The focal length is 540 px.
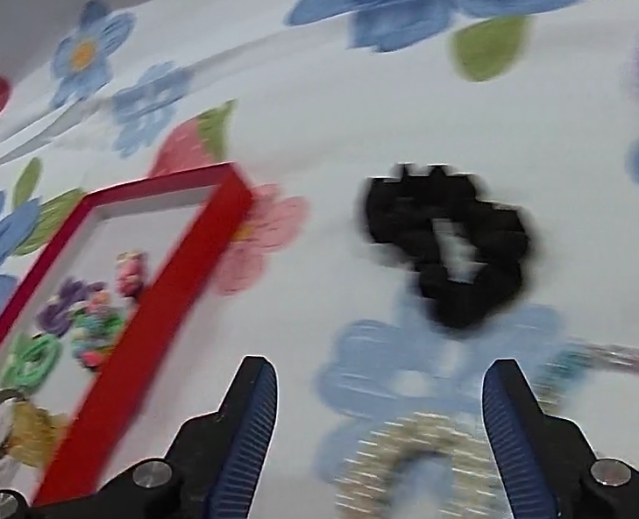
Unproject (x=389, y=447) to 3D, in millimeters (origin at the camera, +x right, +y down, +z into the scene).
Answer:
(25, 69, 190)

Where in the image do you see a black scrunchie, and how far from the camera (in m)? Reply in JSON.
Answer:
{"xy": [451, 248], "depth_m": 0.225}

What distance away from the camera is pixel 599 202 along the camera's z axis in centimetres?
21.3

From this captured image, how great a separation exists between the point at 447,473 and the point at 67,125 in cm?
56.7

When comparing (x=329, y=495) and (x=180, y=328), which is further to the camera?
(x=180, y=328)

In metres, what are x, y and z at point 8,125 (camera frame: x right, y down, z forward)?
(-0.439, -0.178, 0.650)

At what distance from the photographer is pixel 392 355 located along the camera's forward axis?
223mm

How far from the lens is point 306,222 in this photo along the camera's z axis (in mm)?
299

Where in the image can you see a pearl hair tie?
(408, 507)

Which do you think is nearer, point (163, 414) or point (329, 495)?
point (329, 495)

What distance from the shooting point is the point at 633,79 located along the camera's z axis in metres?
0.250

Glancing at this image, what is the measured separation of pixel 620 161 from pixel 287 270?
0.574ft

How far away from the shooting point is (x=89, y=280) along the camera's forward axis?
0.395 meters

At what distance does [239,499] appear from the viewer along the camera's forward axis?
87 millimetres

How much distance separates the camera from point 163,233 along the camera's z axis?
0.376 metres

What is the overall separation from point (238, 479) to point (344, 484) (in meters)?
0.112

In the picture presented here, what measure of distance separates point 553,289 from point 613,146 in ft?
0.278

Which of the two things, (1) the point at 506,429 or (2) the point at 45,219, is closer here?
(1) the point at 506,429

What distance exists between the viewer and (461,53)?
0.315m
